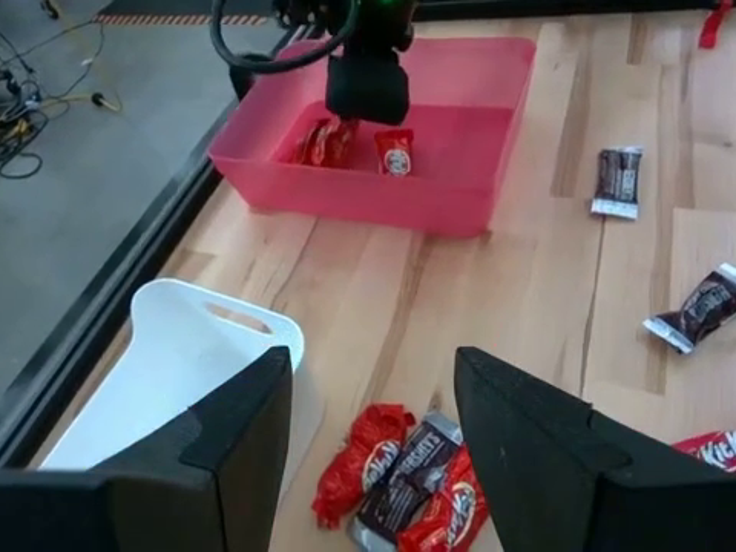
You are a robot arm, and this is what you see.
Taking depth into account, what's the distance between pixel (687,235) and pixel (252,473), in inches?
15.3
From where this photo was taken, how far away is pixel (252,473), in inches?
2.8
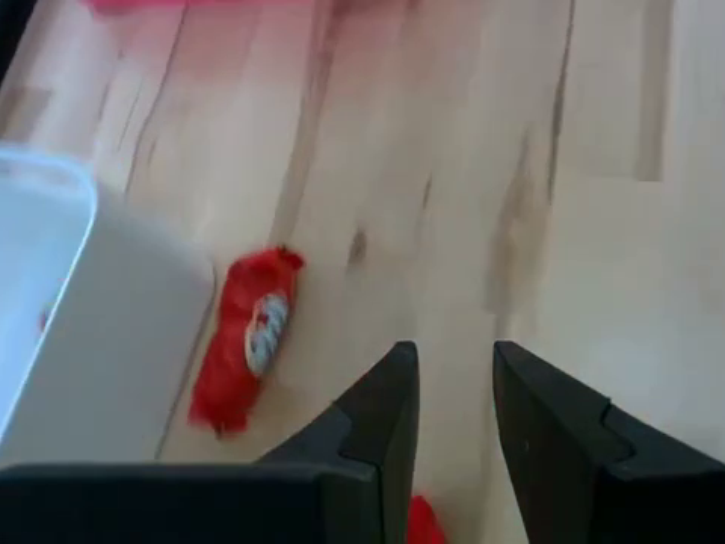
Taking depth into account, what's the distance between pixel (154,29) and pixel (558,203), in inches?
10.6
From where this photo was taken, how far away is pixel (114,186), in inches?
11.4
